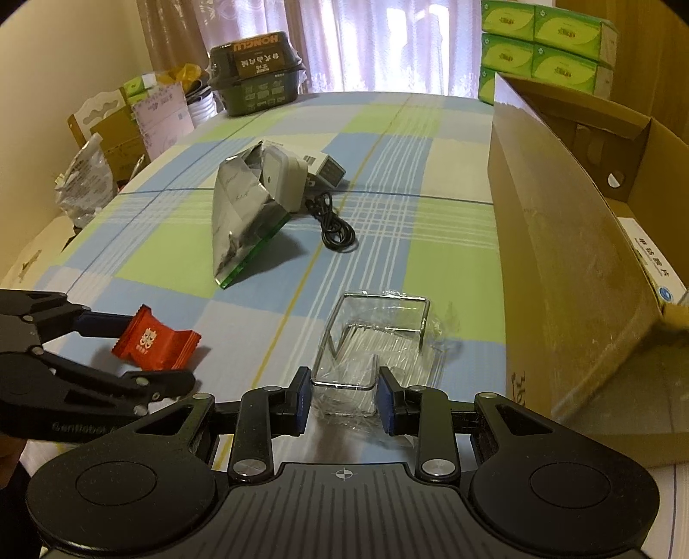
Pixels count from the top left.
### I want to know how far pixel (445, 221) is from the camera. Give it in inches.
Its depth is about 11.2 in.

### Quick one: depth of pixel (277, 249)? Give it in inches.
The camera is 10.9 in from pixel (277, 249).

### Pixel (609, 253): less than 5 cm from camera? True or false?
false

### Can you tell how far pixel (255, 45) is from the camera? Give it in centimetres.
It's 48.2 cm away.

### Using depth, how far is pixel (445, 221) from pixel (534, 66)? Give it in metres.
About 0.444 m, straight-line.

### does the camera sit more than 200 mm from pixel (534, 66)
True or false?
true

